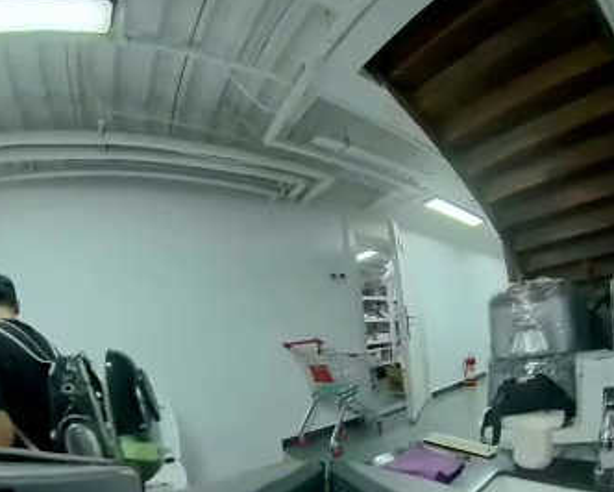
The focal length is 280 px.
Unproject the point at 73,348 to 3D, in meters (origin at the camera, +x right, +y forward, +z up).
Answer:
(-1.542, 1.460, -0.561)

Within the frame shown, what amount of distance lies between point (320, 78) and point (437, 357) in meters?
3.177

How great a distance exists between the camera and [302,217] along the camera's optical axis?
2753mm

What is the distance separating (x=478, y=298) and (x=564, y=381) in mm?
3427

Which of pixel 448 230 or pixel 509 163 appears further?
pixel 448 230

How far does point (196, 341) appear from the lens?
188.2cm

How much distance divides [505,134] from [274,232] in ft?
6.312

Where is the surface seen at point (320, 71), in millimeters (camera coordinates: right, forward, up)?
(65, 1578, 1011)

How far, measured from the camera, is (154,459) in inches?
22.51

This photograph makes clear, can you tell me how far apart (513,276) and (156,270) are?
2959mm

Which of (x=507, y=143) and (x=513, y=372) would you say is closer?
(x=513, y=372)

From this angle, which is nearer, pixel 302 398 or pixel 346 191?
pixel 302 398

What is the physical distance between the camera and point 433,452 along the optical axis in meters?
0.506

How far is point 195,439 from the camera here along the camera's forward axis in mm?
1592

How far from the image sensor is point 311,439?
6.457 ft

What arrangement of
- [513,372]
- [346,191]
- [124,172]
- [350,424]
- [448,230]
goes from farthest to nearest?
[448,230] → [346,191] → [350,424] → [124,172] → [513,372]

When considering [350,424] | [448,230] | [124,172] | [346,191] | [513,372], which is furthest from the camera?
[448,230]

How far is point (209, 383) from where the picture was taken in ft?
5.912

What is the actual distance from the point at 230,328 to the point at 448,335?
9.379ft

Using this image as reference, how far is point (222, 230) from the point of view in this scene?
2302 millimetres

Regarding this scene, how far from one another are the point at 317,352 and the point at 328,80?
5.878 feet

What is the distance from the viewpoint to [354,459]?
154.6 centimetres

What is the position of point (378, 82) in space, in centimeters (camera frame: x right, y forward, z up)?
(41.6, 168.9, 103.5)
